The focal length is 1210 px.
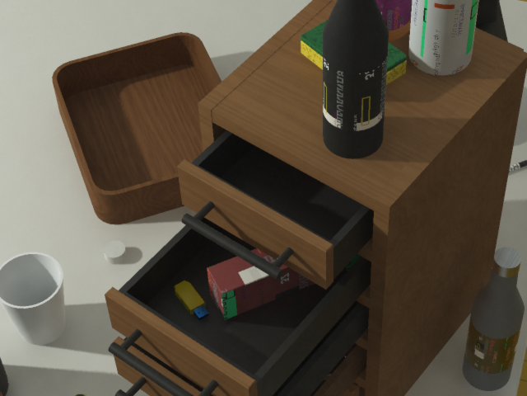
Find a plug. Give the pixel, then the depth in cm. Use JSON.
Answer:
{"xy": [191, 299], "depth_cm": 127.2}

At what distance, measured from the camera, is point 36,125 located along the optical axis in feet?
6.005

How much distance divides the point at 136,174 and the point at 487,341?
592 mm

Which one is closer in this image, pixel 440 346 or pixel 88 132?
pixel 440 346

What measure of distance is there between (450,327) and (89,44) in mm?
780

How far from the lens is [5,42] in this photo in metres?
1.955

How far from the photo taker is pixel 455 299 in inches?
58.57

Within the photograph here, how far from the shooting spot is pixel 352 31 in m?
1.076

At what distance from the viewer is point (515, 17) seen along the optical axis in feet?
6.390

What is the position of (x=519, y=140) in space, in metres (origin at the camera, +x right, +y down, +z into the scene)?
(0.374, -0.084, 1.773)

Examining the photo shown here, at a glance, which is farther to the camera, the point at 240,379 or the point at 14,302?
the point at 14,302

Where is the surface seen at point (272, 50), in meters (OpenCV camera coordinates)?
(0.010, -0.157, 1.297)

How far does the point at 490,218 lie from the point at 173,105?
593 mm

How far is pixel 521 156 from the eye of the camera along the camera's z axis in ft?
5.751

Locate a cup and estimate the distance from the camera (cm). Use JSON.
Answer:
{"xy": [32, 288], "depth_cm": 158.1}

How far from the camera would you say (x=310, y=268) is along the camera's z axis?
1.181 metres

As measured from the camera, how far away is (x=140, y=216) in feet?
5.574

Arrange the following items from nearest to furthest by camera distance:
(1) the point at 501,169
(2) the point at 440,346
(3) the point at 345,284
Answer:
(3) the point at 345,284
(1) the point at 501,169
(2) the point at 440,346

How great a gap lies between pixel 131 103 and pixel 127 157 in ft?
0.369
